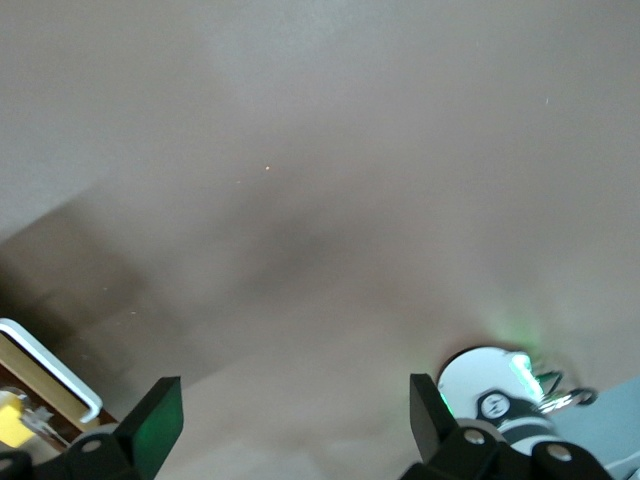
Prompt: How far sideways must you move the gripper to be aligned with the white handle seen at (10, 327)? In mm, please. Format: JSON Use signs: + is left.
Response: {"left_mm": 339}

